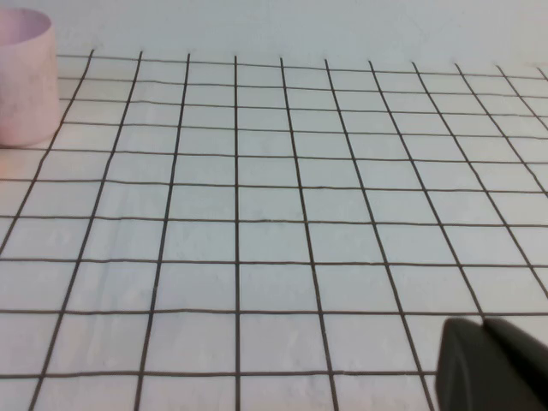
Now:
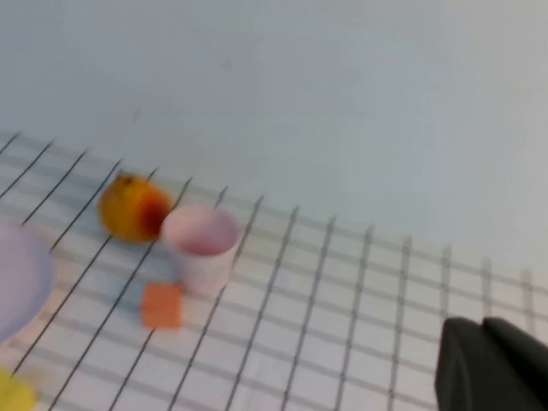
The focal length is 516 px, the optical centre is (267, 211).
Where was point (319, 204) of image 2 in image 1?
[170, 46]
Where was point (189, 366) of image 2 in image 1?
[17, 217]
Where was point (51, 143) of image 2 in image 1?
out of view
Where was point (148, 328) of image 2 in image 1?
out of view
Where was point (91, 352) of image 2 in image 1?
out of view
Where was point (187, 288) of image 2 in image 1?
[0, 141]
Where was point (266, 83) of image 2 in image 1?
out of view
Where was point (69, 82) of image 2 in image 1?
out of view
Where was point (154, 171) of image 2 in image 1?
out of view
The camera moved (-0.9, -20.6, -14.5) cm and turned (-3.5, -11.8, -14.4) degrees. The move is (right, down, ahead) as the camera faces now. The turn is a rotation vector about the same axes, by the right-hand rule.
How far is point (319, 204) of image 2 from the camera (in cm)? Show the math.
Match in image 1: (170, 46)
Lens distortion: small
With the camera's turn undone = (170, 46) rotated by (3.5, 11.8, 14.4) degrees = (324, 6)
Shift in y = 6 − 204 = -198 px
Pixels from centre = 6 − 211 = -205 px
Depth = (focal length × move down − pixels from centre × move ahead) / shift = (516 × (-20.6) − (-205) × (-14.5)) / (-198) = (-10629.6 − 2972.5) / (-198) = -13602.1 / (-198) = 68.7 cm
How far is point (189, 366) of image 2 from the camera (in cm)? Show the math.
Match in image 1: (17, 217)
Lens distortion: small
With the camera's turn undone = (17, 217) rotated by (3.5, 11.8, 14.4) degrees = (146, 141)
Shift in y = 141 − 366 = -225 px
Pixels from centre = 141 − 211 = -70 px
Depth = (focal length × move down − pixels from centre × move ahead) / shift = (516 × (-20.6) − (-70) × (-14.5)) / (-225) = (-10629.6 − 1015) / (-225) = -11644.6 / (-225) = 51.8 cm
